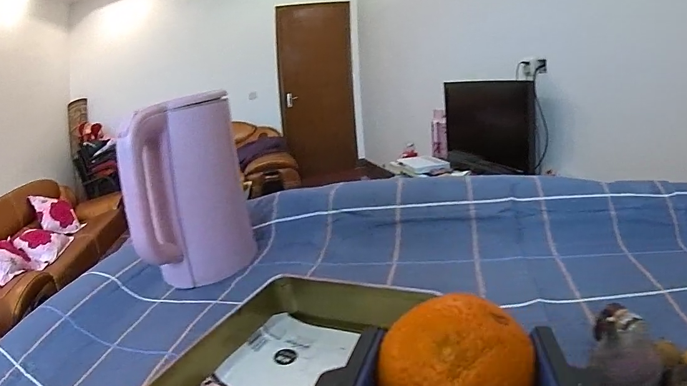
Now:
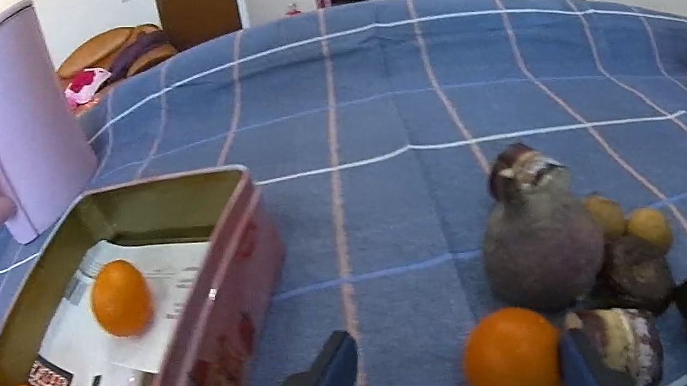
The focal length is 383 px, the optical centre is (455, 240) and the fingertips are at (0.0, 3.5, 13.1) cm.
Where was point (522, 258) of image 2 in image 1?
[613, 369]
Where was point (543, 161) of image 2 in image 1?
[631, 316]
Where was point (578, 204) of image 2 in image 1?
[650, 343]
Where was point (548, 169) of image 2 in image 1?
[633, 321]
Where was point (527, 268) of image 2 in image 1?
[615, 374]
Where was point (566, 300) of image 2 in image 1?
out of view
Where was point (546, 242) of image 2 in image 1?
[628, 360]
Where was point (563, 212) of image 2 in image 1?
[640, 344]
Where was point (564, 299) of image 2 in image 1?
out of view
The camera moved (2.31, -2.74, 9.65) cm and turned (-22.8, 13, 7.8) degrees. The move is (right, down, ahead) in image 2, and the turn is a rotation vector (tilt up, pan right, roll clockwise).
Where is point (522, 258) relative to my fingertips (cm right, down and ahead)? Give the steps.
In image 1: (613, 369)
Lens distortion: too large to triangulate
Depth by eye ≈ 13.2 cm
Right of the camera = (x − centre x) × depth ÷ focal length = (522 − 455) × 13.2 ÷ 383 = 2.3 cm
Down from the camera = (y − centre y) × depth ÷ focal length = (258 − 240) × 13.2 ÷ 383 = 0.6 cm
From the fingertips = (right, down, depth) − fingertips = (2.3, 0.6, 13.2) − (0.0, 3.5, 13.1) = (2.3, -2.9, 0.1) cm
Between the fingers? no
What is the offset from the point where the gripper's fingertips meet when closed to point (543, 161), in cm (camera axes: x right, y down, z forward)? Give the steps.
In image 1: (631, 316)
Lens distortion: too large to triangulate
Depth by eye ≈ 17.4 cm
Right of the camera ≈ 4.1 cm
Down from the camera ≈ -3.7 cm
From the fingertips = (right, down, depth) − fingertips = (4.1, -3.7, 17.4) − (0.0, 3.5, 13.1) = (4.1, -7.2, 4.3) cm
Between the fingers? no
